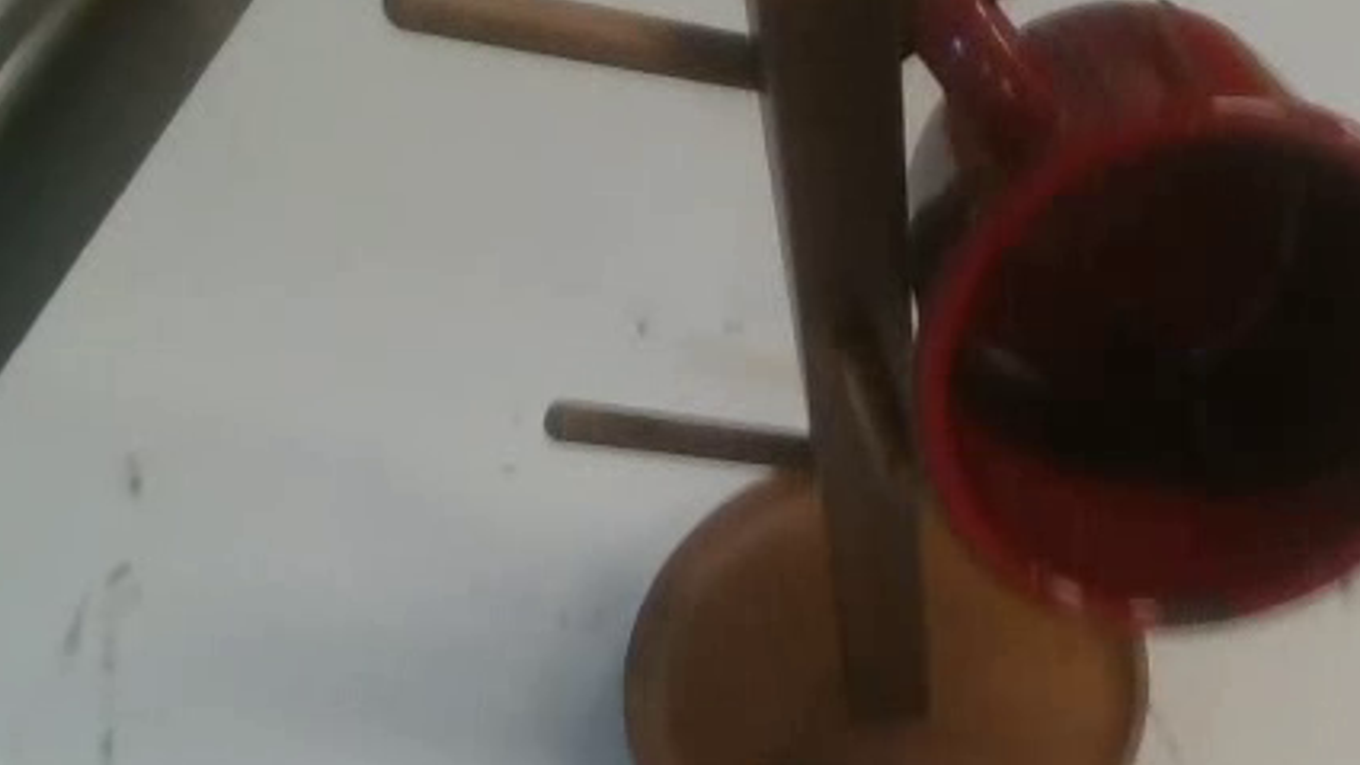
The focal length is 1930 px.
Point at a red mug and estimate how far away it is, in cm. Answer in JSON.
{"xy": [1201, 360], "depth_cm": 41.0}
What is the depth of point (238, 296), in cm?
64.8
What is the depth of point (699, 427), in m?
0.428
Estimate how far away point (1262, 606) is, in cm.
34.2
